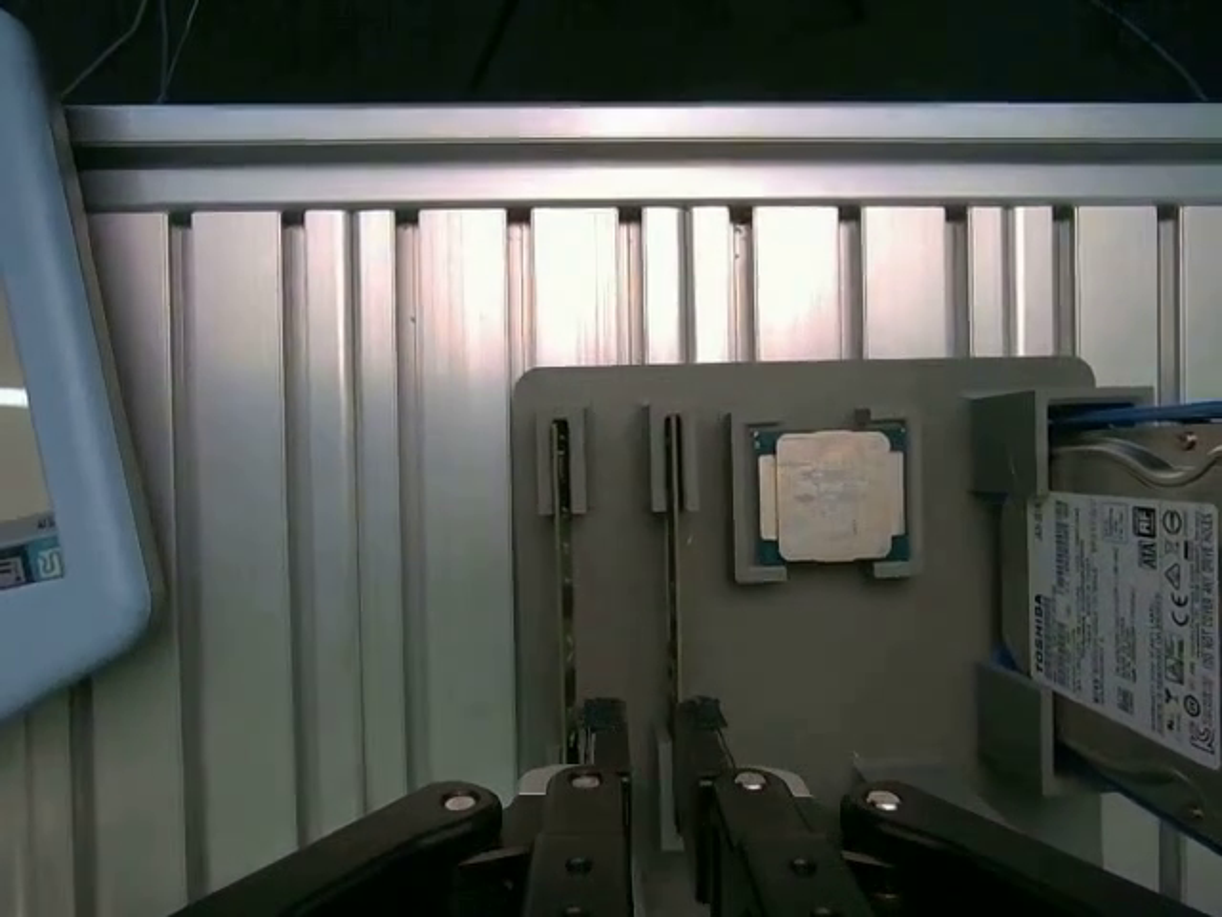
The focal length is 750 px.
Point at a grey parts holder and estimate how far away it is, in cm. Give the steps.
Location: (833, 663)
Endpoints: (517, 609), (994, 597)
Size in the image = sqrt((994 - 517)^2 + (609 - 597)^2) = 477 px
Physical size ≈ 16.9 cm
Distance = focal length * physical size / size in the image = 750 * 16.9 / 477 = 26.6 cm
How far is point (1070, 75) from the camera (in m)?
1.11
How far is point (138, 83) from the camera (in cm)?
108.2
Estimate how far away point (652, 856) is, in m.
0.26
